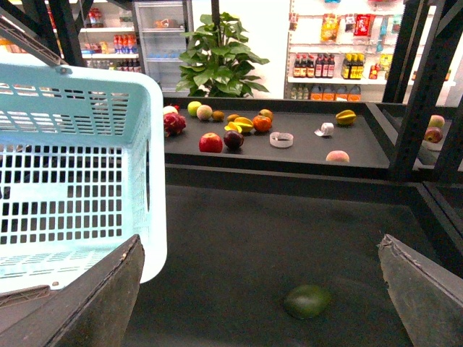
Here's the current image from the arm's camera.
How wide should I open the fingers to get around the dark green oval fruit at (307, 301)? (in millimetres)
75 mm
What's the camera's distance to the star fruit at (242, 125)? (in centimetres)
131.1 cm
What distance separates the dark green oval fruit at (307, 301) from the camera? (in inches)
20.9 in
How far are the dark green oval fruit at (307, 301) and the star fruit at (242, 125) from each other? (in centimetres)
91.3 cm
